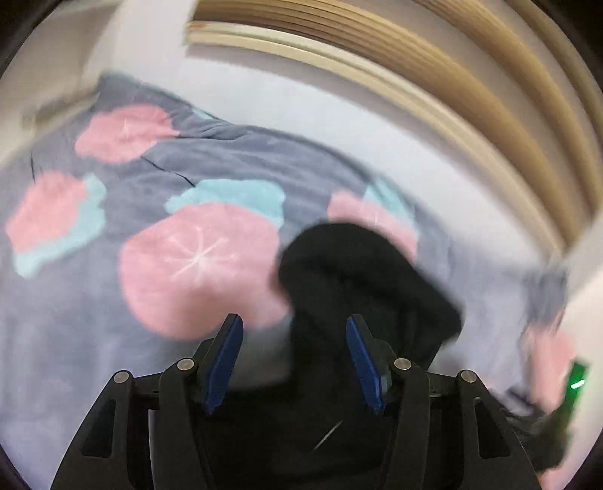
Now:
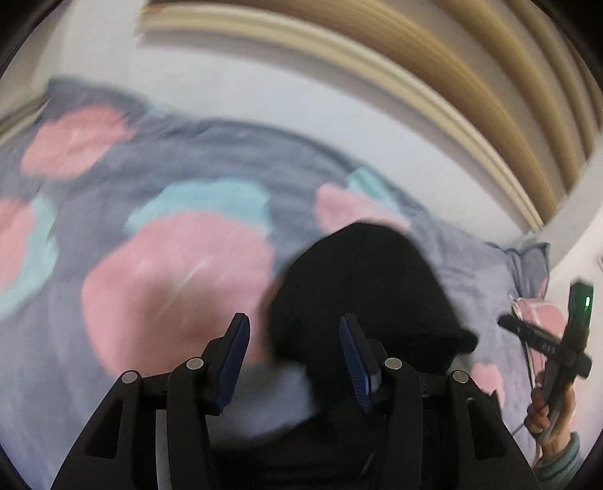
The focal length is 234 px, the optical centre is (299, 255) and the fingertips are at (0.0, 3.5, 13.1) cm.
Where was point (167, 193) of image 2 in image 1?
[201, 186]
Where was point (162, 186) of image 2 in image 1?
[198, 179]
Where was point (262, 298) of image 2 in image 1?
[267, 277]
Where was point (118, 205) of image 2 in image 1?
[159, 191]
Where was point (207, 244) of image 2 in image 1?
[228, 229]
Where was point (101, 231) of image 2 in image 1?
[142, 209]
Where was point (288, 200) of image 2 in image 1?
[305, 202]
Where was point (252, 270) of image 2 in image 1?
[263, 253]
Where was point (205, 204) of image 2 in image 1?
[231, 198]
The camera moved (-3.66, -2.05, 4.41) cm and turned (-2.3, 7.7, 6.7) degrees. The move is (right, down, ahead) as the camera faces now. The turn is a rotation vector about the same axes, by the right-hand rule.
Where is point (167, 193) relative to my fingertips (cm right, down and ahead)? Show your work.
In image 1: (201, 186)
Lens distortion: too large to triangulate
Estimated depth: about 24.2 cm
Right of the camera: about -15.8 cm
Down from the camera: about -7.4 cm
Offset = (right, down, depth) - fingertips = (-15.8, -7.4, 24.2) - (0.0, 3.5, 13.1) = (-15.8, -10.9, 11.1) cm
Would the fingertips close on that exact spot? no
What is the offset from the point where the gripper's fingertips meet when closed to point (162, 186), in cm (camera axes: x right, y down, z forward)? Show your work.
In image 1: (198, 179)
Lens distortion: too large to triangulate
Estimated depth: about 24.4 cm
Right of the camera: about -16.8 cm
Down from the camera: about -8.6 cm
Offset = (right, down, depth) - fingertips = (-16.8, -8.6, 24.4) - (0.0, 3.5, 13.1) = (-16.8, -12.1, 11.3) cm
Would the fingertips close on that exact spot? no
